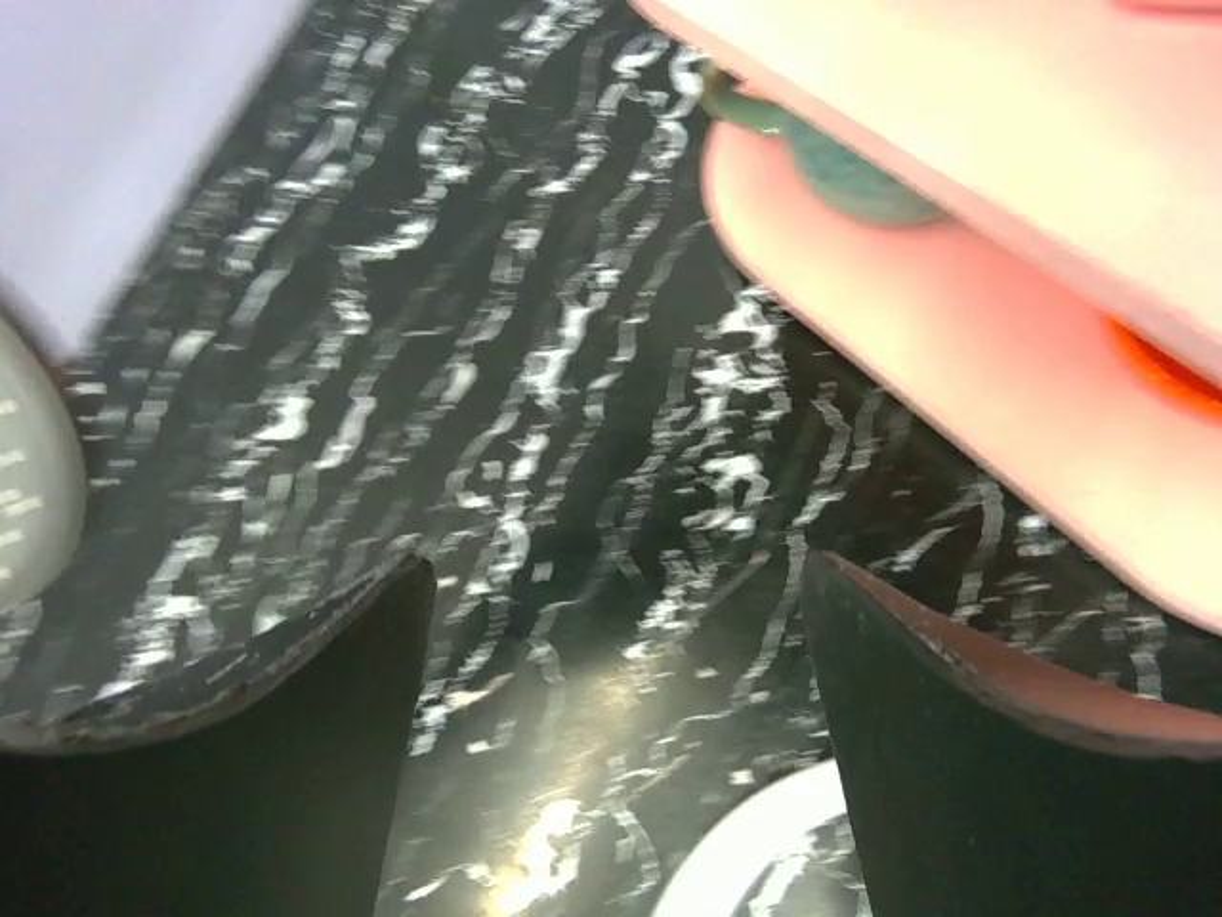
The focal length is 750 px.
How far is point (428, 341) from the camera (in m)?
0.474
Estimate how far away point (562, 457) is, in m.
0.418
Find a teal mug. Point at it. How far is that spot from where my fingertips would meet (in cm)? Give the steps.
Where the fingertips would meet: at (609, 564), depth ≈ 14.9 cm
Teal mug: at (846, 180), depth ≈ 32.2 cm
Ahead = object depth - fingertip depth = 32.2 - 14.9 = 17.3 cm
Right of the fingertips ≈ 10.0 cm
Down from the fingertips ≈ -14.3 cm
Distance = √(ahead² + right² + down²) = √(17.3² + 10.0² + (-14.3)²) = 24.6 cm
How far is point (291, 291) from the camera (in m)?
0.529
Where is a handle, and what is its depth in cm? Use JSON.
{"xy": [760, 115], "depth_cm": 36.6}
